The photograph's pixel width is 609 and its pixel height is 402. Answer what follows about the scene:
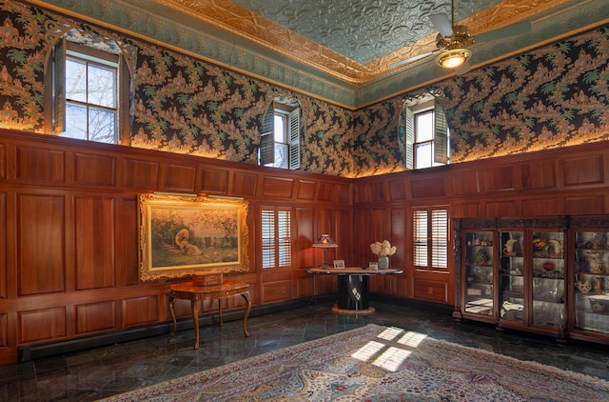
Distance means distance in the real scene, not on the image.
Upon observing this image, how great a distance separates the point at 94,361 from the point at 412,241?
5.54 meters

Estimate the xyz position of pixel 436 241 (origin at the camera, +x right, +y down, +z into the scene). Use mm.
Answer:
(2475, 759, 6852)

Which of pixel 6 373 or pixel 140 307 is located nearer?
pixel 6 373

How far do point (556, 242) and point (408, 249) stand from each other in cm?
257

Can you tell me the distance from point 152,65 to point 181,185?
6.12ft

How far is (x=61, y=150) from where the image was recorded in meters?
4.63

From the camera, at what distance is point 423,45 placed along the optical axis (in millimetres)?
6445

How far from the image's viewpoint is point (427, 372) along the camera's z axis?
13.0ft

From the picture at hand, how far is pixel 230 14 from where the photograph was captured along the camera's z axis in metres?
5.52

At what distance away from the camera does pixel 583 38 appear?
209 inches

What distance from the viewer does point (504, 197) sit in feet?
19.4

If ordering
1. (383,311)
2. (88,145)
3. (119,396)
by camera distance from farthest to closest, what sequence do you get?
(383,311) > (88,145) > (119,396)

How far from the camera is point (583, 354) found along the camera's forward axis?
4.53m

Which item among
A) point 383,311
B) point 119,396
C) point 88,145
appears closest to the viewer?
point 119,396

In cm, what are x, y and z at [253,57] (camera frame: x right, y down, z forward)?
(-93, -261, 664)

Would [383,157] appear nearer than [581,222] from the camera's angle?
No

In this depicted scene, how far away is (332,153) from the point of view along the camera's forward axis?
8156mm

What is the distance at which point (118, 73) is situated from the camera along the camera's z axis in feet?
17.8

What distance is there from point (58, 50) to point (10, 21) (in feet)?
1.76

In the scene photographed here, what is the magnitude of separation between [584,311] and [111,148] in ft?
22.2

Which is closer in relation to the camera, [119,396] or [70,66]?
[119,396]

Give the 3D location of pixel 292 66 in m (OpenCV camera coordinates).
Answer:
(-0.23, -2.64, 7.16)

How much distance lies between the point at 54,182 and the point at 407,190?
19.1 ft
